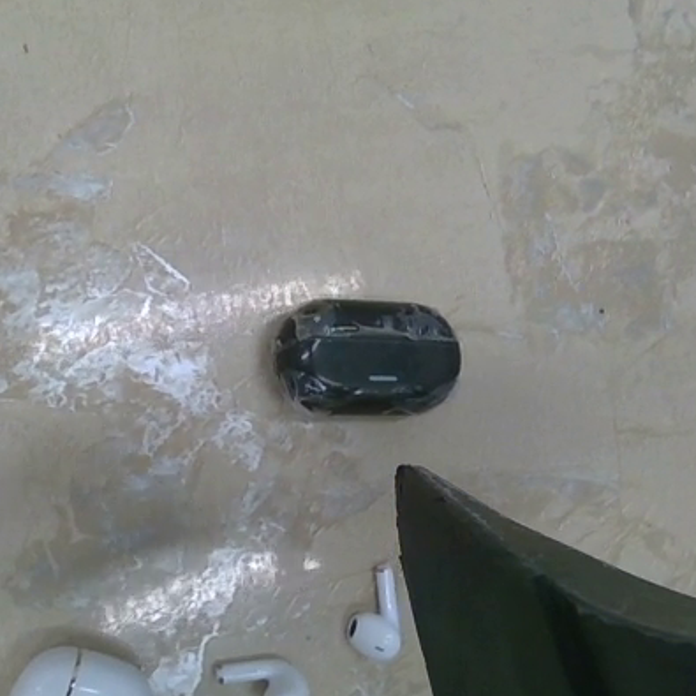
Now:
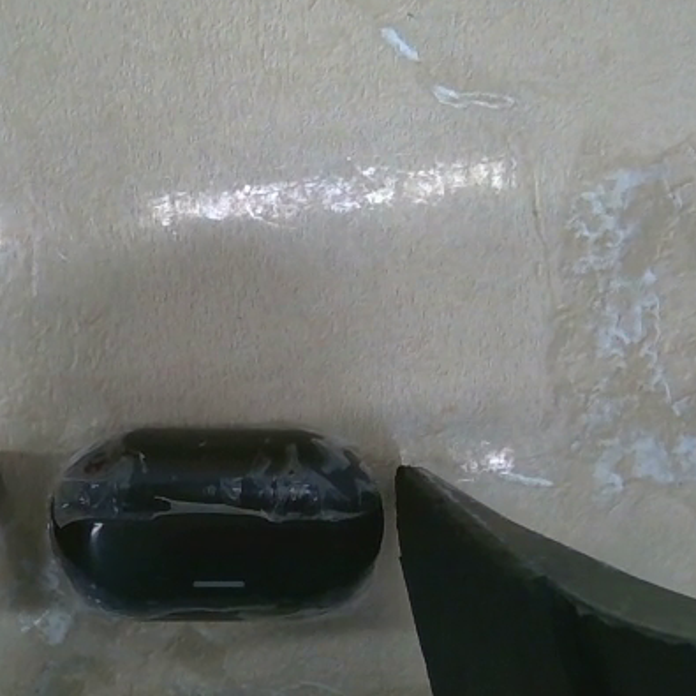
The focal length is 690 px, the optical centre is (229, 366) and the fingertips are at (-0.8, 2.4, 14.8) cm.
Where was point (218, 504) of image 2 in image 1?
[383, 328]
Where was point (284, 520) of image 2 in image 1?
[418, 339]
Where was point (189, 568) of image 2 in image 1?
[367, 366]
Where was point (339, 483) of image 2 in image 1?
[441, 322]
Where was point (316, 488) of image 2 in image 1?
[431, 323]
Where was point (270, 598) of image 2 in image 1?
[409, 387]
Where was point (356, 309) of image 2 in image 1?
[402, 243]
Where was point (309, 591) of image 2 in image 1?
[430, 384]
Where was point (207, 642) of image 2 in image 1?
[346, 458]
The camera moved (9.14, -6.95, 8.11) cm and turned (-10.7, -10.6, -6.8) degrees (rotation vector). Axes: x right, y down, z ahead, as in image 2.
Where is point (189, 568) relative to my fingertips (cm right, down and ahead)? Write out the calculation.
In image 1: (367, 366)
Lens distortion: small
With the camera's turn undone = (367, 366) rotated by (10.7, 10.6, 6.8) degrees = (517, 258)
Shift in x = 517 - 189 = 328 px
Pixels from centre = 517 - 229 = 288 px
Depth = (focal length × move right - pixels from centre × move ahead) / shift = (690 × 9.14 - 288 × 8.11) / 328 = (6306.6 - 2335.68) / 328 = 3970.92 / 328 = 12.1 cm
Right of the camera = (x - centre x) × depth / focal length = (189 - 229) × 12.1 / 690 = -0.7 cm
Down from the camera = (y - centre y) × depth / focal length = (568 - 366) × 12.1 / 690 = 3.5 cm
From the fingertips = (right, down, depth) - fingertips = (-0.7, 3.5, 12.1) - (-0.8, 2.4, 14.8) = (0.1, 1.1, -2.7) cm
Between the fingers? maybe
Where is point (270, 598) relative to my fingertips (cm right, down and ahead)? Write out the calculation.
In image 1: (409, 387)
Lens distortion: small
With the camera's turn undone = (409, 387) rotated by (10.7, 10.6, 6.8) degrees = (560, 285)
Shift in y = 285 - 598 = -313 px
Pixels from centre = 285 - 366 = -81 px
Depth = (focal length × move down - pixels from centre × move ahead) / shift = (690 × (-6.95) - (-81) × 8.11) / (-313) = (-4795.5 - (-656.91)) / (-313) = -4138.59 / (-313) = 13.2 cm
Right of the camera = (x - centre x) × depth / focal length = (270 - 229) × 13.2 / 690 = 0.8 cm
Down from the camera = (y - centre y) × depth / focal length = (598 - 366) × 13.2 / 690 = 4.4 cm
From the fingertips = (right, down, depth) - fingertips = (0.8, 4.4, 13.2) - (-0.8, 2.4, 14.8) = (1.6, 2.0, -1.6) cm
Between the fingers? maybe
